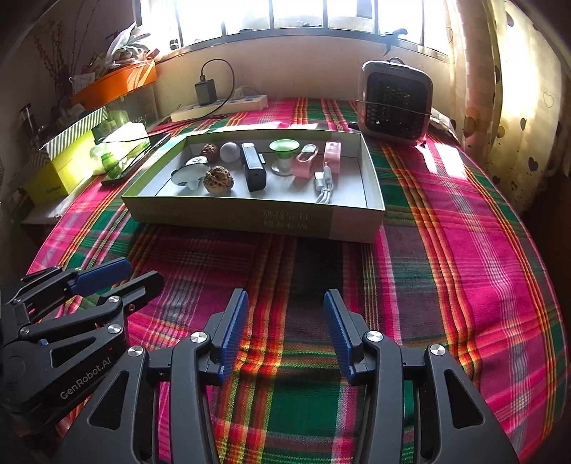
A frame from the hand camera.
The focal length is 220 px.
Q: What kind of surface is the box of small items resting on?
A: It is resting on a table covered with a colorful plaid tablecloth.
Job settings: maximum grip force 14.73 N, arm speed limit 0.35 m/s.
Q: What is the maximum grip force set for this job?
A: 14.73 N
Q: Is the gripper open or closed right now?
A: It is open.
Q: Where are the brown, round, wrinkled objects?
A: They are inside the shallow box on the table, among other small items.
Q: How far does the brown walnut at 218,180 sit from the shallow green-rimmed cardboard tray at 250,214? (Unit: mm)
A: 66 millimeters
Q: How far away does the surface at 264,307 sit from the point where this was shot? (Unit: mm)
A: 139 millimeters
